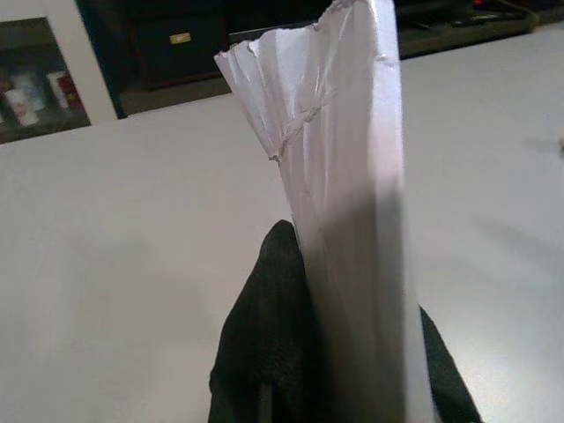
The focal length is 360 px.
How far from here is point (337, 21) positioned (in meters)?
0.067

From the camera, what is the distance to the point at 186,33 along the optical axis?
2.844 ft

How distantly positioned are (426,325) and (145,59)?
96.1cm

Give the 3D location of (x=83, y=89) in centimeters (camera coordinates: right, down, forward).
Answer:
(-47.0, -28.7, 83.3)

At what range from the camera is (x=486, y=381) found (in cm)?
18.2

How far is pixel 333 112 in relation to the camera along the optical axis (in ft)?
0.222

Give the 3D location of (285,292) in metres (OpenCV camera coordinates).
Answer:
(0.000, 0.015, 0.065)

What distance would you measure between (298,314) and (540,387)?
18.8 centimetres

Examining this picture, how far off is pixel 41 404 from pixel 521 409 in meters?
0.244

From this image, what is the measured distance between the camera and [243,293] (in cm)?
6.9

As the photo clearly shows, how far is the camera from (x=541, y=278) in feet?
0.790

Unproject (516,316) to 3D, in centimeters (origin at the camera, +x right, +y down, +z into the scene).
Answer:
(14.1, 6.4, 21.6)

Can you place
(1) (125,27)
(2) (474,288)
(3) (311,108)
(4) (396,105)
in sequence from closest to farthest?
(4) (396,105) → (3) (311,108) → (2) (474,288) → (1) (125,27)

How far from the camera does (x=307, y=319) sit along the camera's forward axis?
65 millimetres

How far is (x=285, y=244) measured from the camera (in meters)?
0.078

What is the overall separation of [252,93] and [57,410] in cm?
19.6

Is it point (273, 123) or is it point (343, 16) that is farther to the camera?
point (273, 123)

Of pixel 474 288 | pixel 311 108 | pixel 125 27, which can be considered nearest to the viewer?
pixel 311 108

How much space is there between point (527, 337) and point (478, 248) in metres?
0.076

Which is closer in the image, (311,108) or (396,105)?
(396,105)

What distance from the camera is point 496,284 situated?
0.238 m

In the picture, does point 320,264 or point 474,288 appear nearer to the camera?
point 320,264

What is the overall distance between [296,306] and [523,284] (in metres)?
0.236
